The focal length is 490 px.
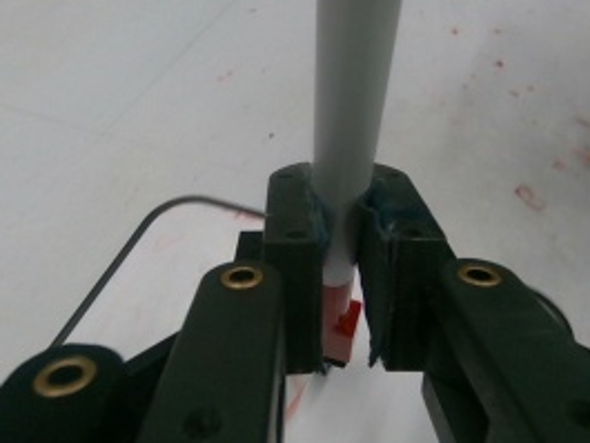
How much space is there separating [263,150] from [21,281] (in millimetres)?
112

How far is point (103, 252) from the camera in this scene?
7.37 inches

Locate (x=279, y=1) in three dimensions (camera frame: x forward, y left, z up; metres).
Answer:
(0.321, 0.010, 0.144)

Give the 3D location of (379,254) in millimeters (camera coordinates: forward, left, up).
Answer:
(85, -15, -6)

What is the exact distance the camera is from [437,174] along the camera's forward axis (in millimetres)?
214

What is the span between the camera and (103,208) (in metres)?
0.202

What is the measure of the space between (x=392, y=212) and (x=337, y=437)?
0.082m

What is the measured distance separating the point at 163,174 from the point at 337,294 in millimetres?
132

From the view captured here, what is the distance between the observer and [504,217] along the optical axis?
7.76 inches

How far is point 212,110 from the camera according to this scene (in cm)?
24.5

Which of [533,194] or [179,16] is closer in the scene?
[533,194]

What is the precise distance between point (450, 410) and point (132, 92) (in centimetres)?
23.4

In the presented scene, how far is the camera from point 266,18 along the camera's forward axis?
1.000ft

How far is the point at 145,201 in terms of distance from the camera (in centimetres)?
20.5

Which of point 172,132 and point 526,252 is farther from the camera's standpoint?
point 172,132

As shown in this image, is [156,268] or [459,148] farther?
[459,148]

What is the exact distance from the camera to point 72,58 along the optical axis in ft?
0.909

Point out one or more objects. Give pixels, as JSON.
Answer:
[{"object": "marker", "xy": [350, 92]}]
